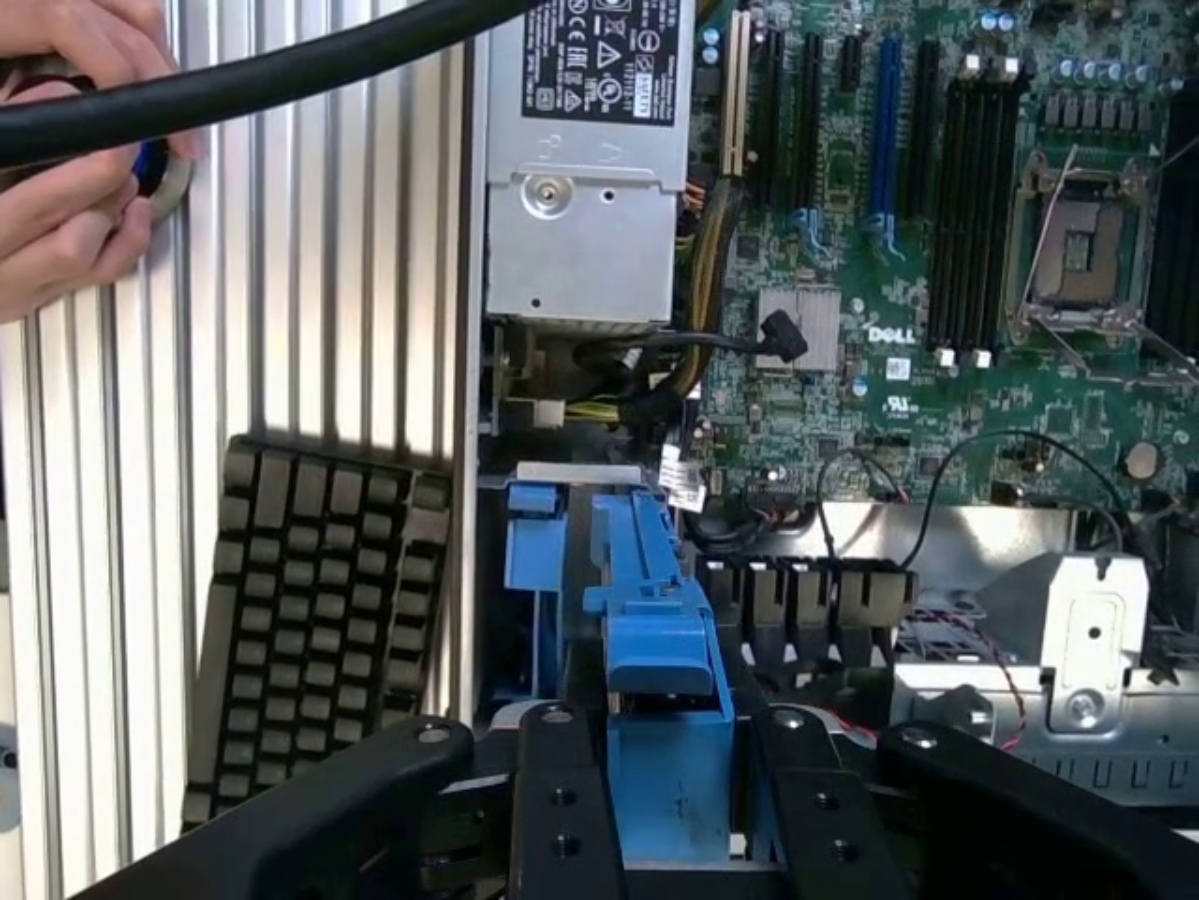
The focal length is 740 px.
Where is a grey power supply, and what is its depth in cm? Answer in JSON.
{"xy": [589, 117], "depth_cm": 24.2}
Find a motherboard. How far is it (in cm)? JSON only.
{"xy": [971, 210], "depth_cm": 39.5}
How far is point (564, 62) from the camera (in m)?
0.24
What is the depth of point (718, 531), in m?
0.41
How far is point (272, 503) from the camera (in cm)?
38.7
